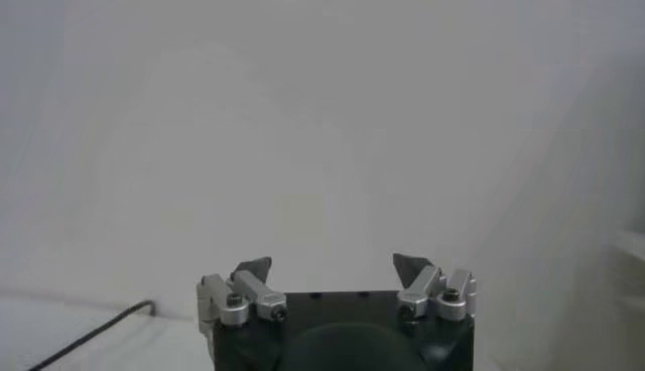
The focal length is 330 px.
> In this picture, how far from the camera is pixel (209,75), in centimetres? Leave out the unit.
41.4
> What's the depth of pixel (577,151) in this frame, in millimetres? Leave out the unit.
413
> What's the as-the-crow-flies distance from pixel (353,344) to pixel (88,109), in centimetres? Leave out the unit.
46.7
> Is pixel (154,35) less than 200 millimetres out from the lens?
No.
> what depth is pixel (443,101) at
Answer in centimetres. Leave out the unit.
40.9
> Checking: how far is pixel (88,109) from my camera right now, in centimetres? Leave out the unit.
42.8
